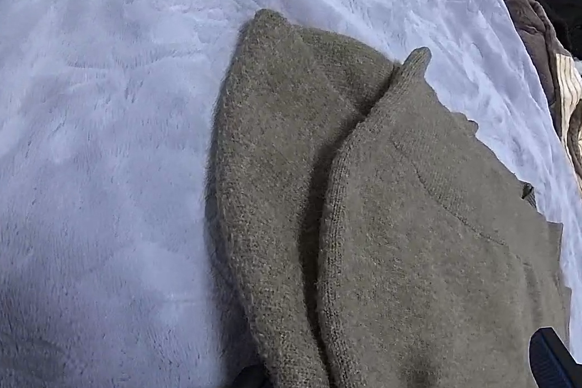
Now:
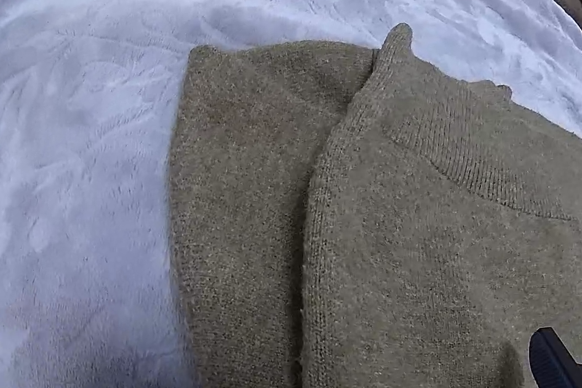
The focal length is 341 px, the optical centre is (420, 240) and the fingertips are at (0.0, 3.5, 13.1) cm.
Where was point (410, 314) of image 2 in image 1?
[395, 282]
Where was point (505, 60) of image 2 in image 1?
[478, 98]
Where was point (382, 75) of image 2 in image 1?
[401, 90]
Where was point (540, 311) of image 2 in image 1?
[476, 308]
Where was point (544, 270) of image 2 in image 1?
[483, 277]
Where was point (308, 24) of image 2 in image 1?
[348, 21]
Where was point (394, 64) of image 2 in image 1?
[412, 83]
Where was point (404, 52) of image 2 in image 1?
[421, 74]
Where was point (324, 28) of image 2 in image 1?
[360, 30]
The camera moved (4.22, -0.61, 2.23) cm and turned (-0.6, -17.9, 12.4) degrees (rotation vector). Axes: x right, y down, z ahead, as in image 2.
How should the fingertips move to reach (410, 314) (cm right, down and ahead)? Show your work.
Same point in image 1: (395, 282)
Lens distortion: small
Without the rotation = (395, 282) rotated by (0.6, 17.9, -12.4) degrees = (512, 272)
Disparity in x = 512 - 410 = 102 px
Pixels from centre = 512 - 420 = 92 px
Depth = (focal length * move right - pixels from centre * move ahead) / disparity = (341 * 4.22 - 92 * 2.23) / 102 = (1439.02 - 205.16) / 102 = 1233.86 / 102 = 12.1 cm
Right of the camera = (x - centre x) * depth / focal length = (410 - 420) * 12.1 / 341 = -0.4 cm
Down from the camera = (y - centre y) * depth / focal length = (314 - 240) * 12.1 / 341 = 2.6 cm
From the fingertips = (right, down, depth) - fingertips = (-0.4, 2.6, 12.1) - (0.0, 3.5, 13.1) = (-0.4, -0.9, -1.0) cm
Between the fingers? yes
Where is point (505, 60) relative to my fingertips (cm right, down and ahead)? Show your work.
Same point in image 1: (478, 98)
Lens distortion: too large to triangulate
Estimated depth: about 24.9 cm
Right of the camera: about 7.1 cm
Down from the camera: about -14.9 cm
From the fingertips = (right, down, depth) - fingertips = (7.1, -14.9, 24.9) - (0.0, 3.5, 13.1) = (7.1, -18.4, 11.8) cm
Between the fingers? no
